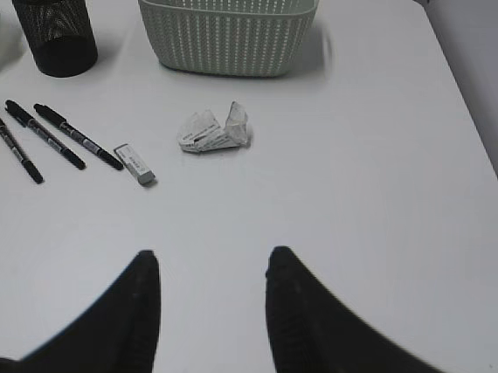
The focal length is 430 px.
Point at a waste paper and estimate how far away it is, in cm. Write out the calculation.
Pixel: (214, 131)
Opposite edges: (178, 132), (247, 123)
Span in the image = sqrt((247 - 178)^2 + (132 - 123)^2) = 70 px
Real span ≈ 7.2 cm
Depth = focal length * real span / span in the image = 430 * 7.2 / 70 = 44.2 cm
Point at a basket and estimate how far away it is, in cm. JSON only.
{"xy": [227, 39], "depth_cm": 46.0}
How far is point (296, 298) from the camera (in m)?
0.091
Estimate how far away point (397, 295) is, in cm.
34.7
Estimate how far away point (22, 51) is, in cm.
52.6
